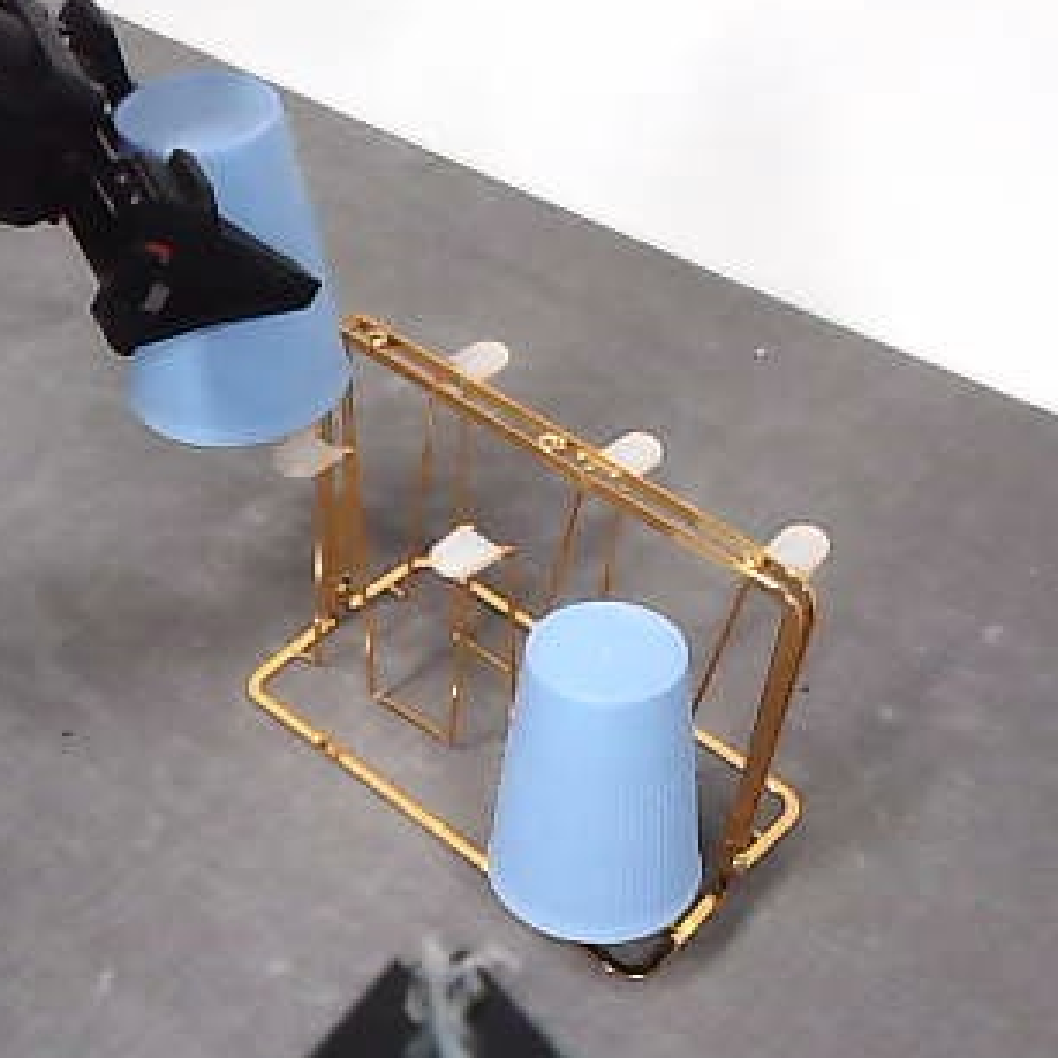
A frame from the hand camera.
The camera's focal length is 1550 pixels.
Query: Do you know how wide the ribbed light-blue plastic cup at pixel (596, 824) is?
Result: 6.8 cm.
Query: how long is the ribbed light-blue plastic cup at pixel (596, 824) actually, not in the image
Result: 12.6 cm.
